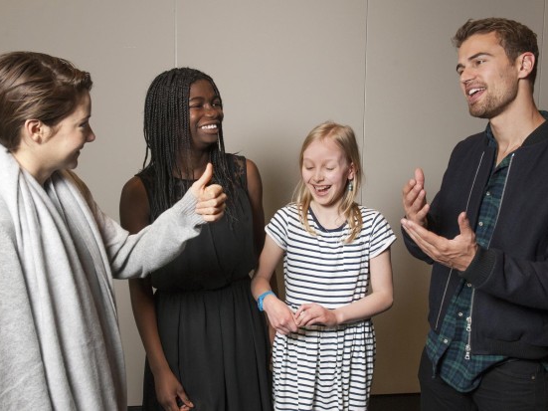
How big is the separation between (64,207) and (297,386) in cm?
85

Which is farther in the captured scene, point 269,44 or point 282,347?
point 269,44

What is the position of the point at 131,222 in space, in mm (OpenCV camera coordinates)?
(-443, 53, 1643)

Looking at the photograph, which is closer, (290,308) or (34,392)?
(34,392)

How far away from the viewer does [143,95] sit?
8.96ft

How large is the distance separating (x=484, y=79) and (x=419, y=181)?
0.38m

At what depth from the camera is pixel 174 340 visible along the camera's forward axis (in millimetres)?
1650

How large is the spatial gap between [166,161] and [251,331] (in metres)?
0.62

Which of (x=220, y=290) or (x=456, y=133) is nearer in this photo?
(x=220, y=290)

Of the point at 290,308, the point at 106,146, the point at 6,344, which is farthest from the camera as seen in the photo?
the point at 106,146

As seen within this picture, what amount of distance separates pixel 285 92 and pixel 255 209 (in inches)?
46.8

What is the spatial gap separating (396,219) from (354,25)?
1.09 m

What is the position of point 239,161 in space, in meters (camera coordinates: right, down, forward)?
(-0.12, -0.15, 1.81)

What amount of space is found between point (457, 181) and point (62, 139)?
122 cm

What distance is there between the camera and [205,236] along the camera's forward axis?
5.53 ft

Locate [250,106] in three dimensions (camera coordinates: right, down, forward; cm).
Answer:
(-13, -52, 279)

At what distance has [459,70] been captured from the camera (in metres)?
1.70

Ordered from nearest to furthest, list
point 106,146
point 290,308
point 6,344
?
point 6,344
point 290,308
point 106,146

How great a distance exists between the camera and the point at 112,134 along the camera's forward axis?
8.98 ft

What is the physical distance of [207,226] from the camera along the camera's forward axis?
5.53ft

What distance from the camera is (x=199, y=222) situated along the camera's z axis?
135 centimetres

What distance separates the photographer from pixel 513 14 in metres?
2.95

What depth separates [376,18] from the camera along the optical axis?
2.85m
